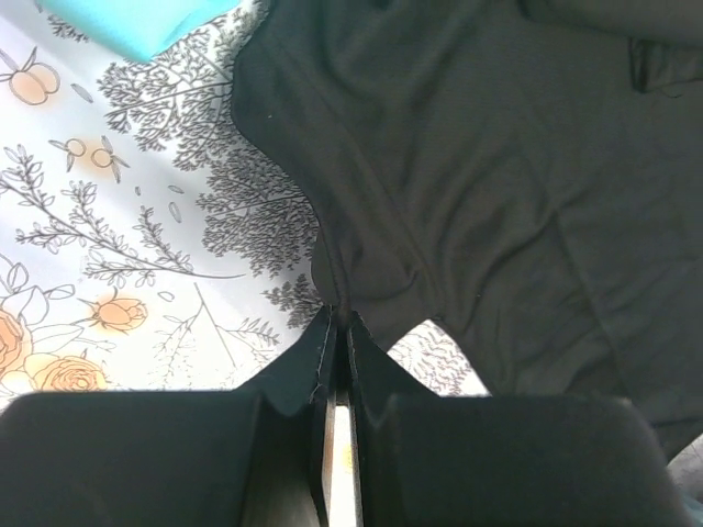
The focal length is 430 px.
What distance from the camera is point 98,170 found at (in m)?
0.163

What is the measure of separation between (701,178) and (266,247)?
0.296m

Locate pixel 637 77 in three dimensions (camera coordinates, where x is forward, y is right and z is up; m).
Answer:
(0.236, 0.163, 0.105)

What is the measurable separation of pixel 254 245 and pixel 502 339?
0.177 meters

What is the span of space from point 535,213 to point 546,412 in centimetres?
23.8

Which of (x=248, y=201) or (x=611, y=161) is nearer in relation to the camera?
(x=248, y=201)

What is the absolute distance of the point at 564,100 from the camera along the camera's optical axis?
0.225 meters

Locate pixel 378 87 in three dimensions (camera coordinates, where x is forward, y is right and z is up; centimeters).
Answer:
(18.8, 1.6, 7.9)

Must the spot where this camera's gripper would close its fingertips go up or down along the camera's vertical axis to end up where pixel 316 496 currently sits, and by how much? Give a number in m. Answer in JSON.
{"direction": "down", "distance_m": 0.029}

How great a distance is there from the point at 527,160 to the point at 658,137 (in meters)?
0.100

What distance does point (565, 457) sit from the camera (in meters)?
0.031

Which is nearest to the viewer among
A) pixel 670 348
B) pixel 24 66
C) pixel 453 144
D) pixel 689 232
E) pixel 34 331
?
pixel 24 66

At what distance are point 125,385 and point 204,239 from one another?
0.081m

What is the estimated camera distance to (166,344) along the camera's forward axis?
200 mm

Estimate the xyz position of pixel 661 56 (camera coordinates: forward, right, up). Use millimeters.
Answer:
(236, 176, 117)

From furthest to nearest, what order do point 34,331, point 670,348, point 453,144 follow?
point 670,348 → point 453,144 → point 34,331

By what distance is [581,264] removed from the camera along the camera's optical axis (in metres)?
0.279

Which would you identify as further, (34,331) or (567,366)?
(567,366)

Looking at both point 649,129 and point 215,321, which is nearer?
point 215,321

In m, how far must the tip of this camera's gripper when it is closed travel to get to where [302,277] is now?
0.066

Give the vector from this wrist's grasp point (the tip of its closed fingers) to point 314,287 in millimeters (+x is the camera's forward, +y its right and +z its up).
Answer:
(66, -13, 8)

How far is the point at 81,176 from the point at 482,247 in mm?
197

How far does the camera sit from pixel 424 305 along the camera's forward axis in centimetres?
24.2

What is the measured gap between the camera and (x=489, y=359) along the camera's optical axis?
0.283 meters

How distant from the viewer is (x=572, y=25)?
210 millimetres

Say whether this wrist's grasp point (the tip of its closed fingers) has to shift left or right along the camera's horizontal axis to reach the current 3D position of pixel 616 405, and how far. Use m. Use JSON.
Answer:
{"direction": "right", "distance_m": 0.023}

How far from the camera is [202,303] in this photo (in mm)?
198
